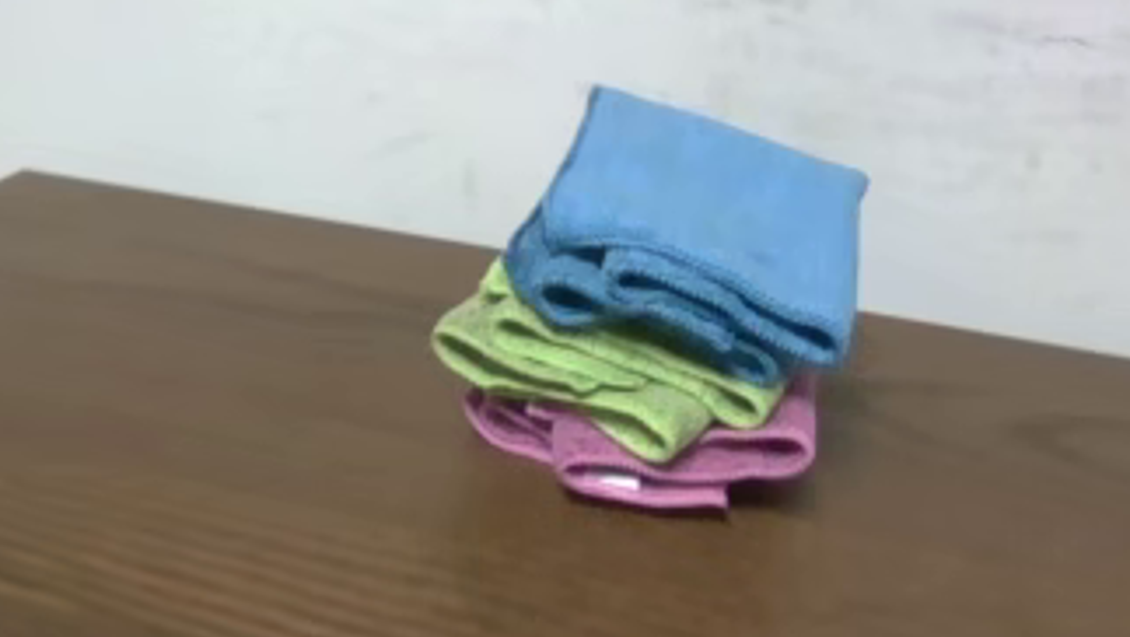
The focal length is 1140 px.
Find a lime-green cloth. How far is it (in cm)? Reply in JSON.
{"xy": [648, 393], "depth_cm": 40.6}
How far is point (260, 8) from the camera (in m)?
0.668
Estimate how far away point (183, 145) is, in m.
0.726
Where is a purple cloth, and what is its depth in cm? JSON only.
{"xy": [540, 432], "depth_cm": 44.9}
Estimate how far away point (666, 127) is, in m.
0.465
